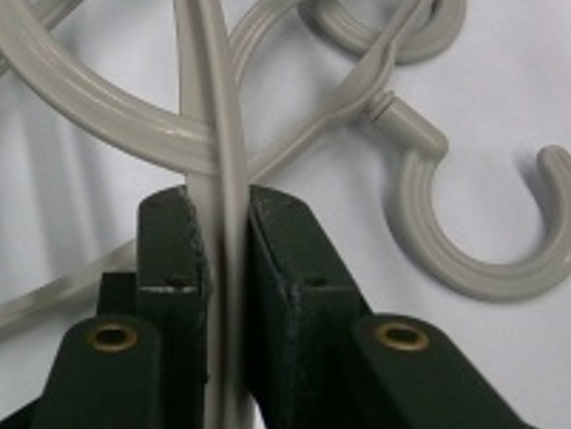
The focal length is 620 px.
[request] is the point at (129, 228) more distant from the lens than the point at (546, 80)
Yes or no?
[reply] no
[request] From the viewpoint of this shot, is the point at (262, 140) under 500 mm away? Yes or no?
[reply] yes
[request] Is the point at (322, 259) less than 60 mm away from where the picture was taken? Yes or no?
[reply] no
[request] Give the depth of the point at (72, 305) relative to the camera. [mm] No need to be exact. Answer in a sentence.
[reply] From the lens, the point at (72, 305) is about 178 mm away.
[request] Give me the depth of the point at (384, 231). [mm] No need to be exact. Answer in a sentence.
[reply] The point at (384, 231) has a depth from the camera of 212 mm.
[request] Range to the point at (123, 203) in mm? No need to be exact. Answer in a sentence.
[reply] The distance from the camera to the point at (123, 203) is 196 mm.
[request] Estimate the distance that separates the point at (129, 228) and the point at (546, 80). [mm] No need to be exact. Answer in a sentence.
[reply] The real-world distance between the point at (129, 228) and the point at (546, 80) is approximately 163 mm.
